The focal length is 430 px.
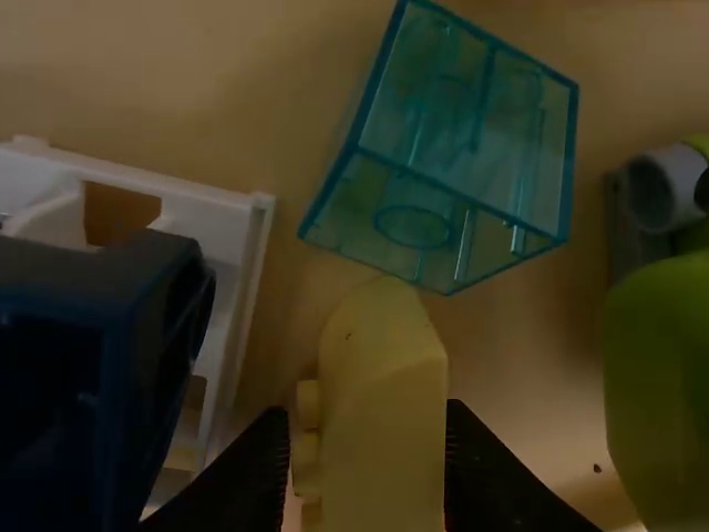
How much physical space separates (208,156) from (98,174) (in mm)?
18

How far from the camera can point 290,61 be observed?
74mm

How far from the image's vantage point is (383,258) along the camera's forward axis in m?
0.08

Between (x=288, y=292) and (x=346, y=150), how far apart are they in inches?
1.56

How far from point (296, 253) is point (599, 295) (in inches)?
2.60

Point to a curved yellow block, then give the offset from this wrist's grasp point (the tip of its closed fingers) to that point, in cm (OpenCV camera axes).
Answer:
[382, 398], offset (0.2, -1.5, -2.8)

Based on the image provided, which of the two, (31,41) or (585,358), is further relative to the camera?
(585,358)

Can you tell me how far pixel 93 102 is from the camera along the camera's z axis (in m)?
0.07

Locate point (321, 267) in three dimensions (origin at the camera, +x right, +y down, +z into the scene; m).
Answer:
(-0.008, -0.001, 0.087)

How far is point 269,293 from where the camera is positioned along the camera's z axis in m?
0.09

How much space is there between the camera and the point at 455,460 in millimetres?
75

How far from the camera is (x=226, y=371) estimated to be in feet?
0.27

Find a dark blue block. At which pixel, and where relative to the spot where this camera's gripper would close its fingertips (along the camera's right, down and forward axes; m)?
(65,366), offset (-0.029, -0.025, -0.054)

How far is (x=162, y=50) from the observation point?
0.07m

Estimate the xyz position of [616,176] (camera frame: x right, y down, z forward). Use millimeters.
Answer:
(49, -18, 84)

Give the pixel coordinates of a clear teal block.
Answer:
(486,133)

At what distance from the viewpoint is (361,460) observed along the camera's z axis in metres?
0.07
